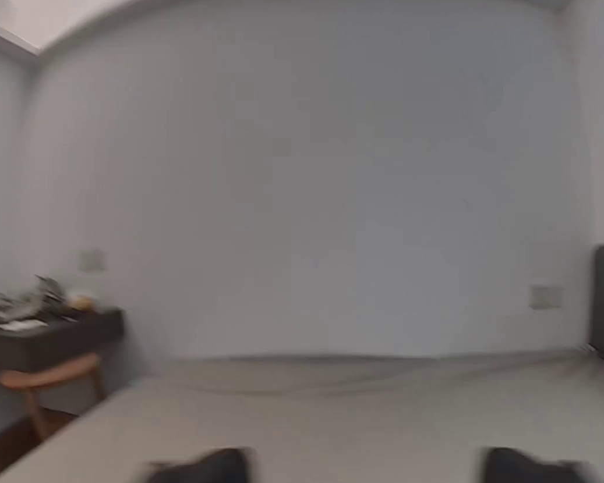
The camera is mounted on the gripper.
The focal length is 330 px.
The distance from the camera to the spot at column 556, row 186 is 3.9 ft.
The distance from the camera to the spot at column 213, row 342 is 4.7 ft.
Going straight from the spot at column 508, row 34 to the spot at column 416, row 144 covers 2.8 ft.
